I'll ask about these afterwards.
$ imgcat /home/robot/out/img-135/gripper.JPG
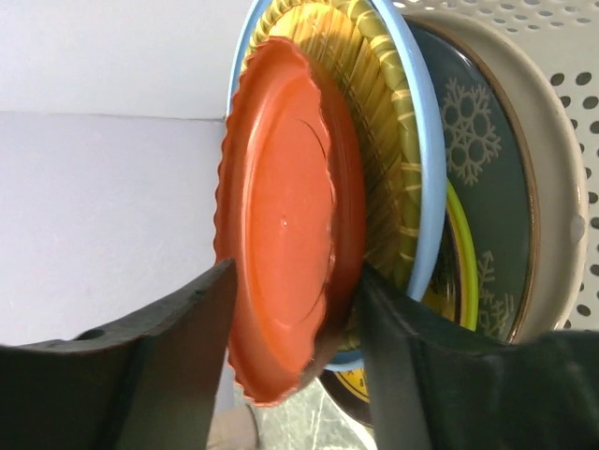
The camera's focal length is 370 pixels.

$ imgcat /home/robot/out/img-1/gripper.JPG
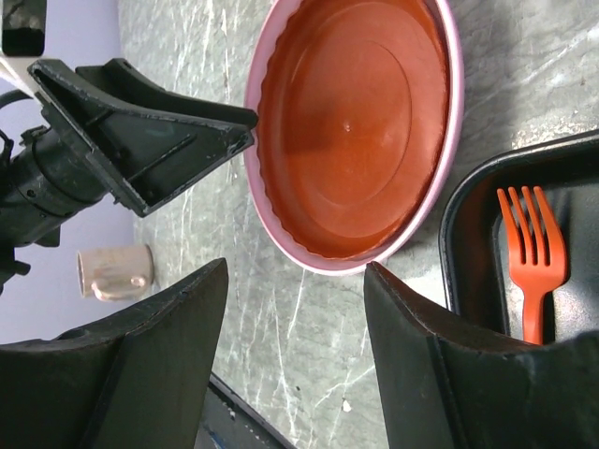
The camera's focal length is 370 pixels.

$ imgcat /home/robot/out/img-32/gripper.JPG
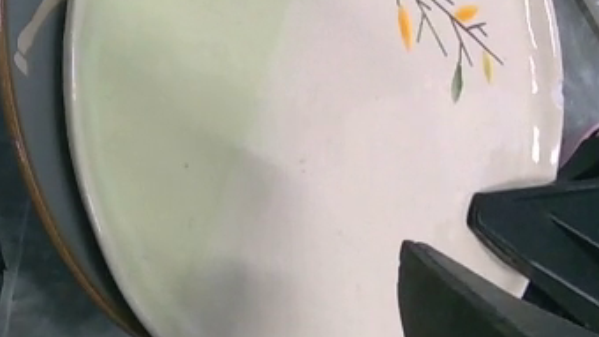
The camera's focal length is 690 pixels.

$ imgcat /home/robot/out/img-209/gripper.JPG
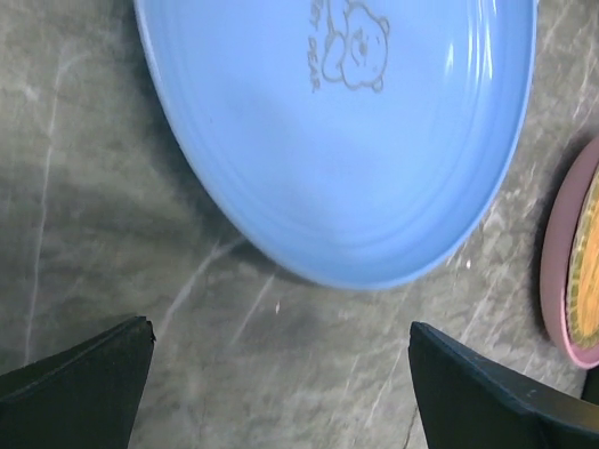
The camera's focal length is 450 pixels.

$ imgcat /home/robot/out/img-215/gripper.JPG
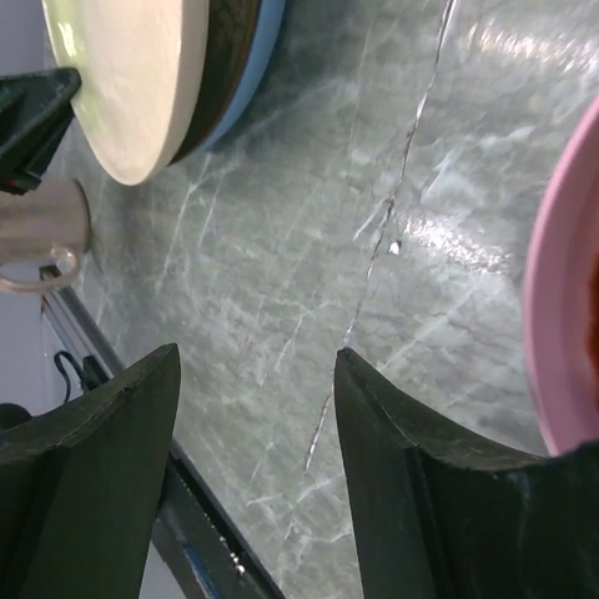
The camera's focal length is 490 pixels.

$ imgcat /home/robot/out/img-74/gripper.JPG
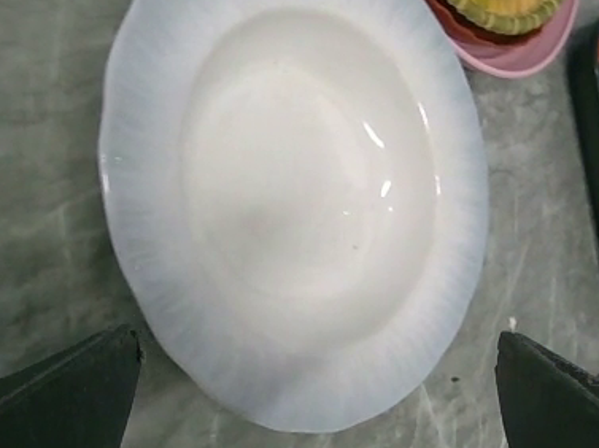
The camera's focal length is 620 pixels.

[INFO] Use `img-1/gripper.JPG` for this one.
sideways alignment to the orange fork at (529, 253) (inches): right by 4.0
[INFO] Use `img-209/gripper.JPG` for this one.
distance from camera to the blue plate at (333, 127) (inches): 7.2
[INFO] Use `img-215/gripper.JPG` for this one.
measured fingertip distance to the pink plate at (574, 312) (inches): 3.6
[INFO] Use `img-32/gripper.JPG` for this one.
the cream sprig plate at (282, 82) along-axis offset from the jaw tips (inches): 2.9
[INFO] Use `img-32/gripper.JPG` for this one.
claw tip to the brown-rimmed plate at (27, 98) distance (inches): 2.0
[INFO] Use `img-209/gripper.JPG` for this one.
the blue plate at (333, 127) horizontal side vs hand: right
